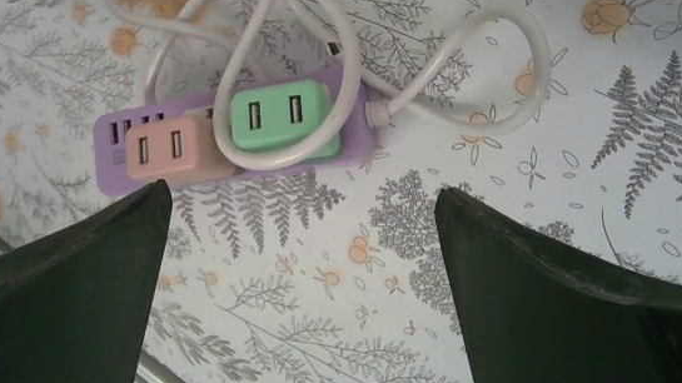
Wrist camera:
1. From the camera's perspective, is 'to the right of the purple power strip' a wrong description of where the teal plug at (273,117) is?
no
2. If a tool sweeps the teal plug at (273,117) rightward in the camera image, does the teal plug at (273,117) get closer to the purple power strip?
no
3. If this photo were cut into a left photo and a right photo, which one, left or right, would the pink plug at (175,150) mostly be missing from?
right
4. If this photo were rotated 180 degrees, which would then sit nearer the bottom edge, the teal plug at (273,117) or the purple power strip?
the teal plug
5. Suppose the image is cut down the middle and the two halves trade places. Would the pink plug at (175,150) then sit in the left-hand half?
no
